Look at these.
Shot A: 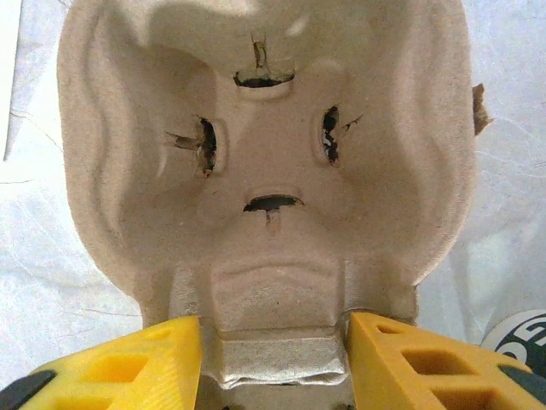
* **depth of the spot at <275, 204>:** 12.2 cm
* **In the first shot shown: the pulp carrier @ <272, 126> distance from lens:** 12.6 cm
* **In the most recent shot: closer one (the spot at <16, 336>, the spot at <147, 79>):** the spot at <147, 79>
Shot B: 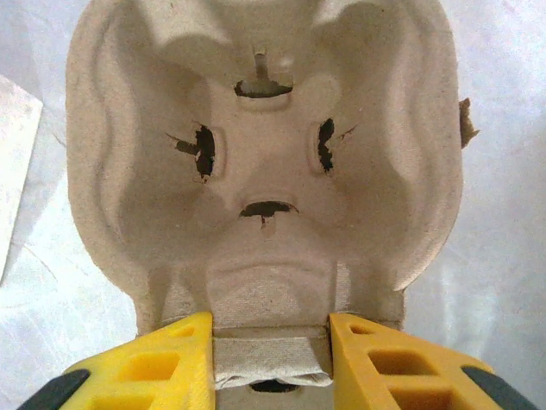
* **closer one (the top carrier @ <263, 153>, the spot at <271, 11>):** the spot at <271, 11>
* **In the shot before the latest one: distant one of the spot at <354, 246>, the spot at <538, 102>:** the spot at <538, 102>
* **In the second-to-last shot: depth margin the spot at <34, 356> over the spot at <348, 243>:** 7.3 cm
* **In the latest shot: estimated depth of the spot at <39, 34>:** 21.0 cm
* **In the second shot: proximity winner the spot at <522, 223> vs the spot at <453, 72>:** the spot at <453, 72>
